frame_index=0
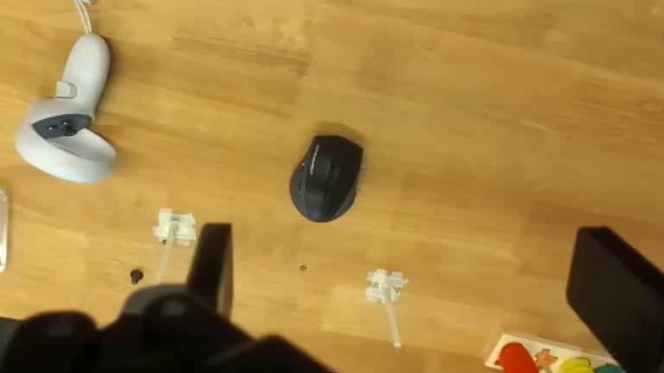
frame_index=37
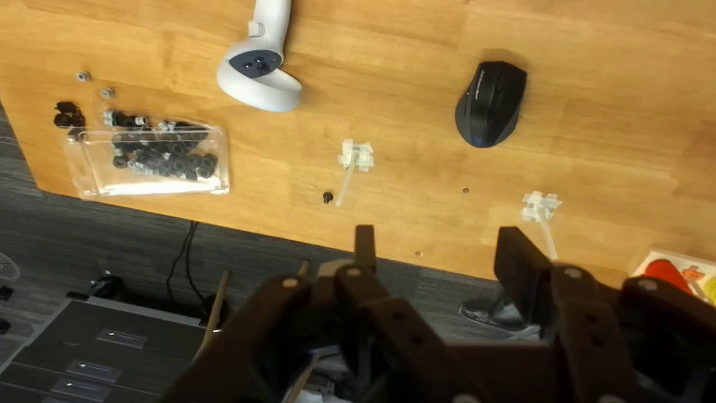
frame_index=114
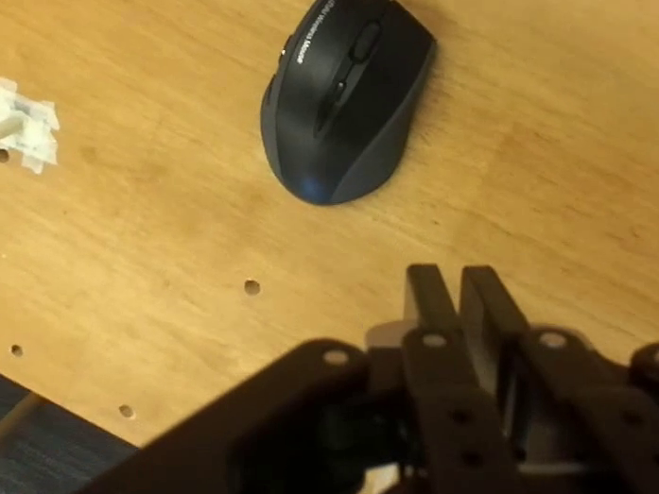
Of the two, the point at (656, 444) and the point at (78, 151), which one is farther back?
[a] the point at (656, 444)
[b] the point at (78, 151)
b
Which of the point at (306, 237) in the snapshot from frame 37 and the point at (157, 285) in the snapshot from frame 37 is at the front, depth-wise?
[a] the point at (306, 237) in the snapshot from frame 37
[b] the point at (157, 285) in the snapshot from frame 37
a
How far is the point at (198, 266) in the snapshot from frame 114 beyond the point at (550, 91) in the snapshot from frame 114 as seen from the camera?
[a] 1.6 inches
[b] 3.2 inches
b
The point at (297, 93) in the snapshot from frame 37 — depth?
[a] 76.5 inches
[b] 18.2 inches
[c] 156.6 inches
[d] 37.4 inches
b
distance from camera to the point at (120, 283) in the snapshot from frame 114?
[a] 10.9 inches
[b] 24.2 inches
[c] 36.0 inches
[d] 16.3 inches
d
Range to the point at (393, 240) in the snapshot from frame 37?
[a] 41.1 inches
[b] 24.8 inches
b
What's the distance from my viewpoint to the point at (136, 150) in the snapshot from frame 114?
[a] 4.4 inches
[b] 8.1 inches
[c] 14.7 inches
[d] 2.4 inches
c
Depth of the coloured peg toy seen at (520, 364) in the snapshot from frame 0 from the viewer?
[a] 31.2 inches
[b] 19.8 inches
a
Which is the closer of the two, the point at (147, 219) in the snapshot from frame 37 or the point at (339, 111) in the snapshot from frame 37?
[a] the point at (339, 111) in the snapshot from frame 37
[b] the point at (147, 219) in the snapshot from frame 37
a
